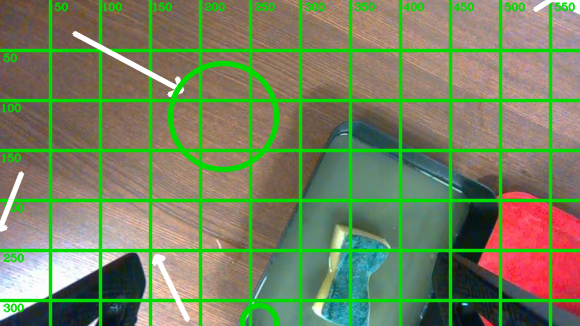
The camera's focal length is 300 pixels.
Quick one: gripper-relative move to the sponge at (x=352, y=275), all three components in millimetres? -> The end effector reaches the sponge at (x=352, y=275) with its fingertips after moving 63 mm to the right, 159 mm down and 144 mm forward.
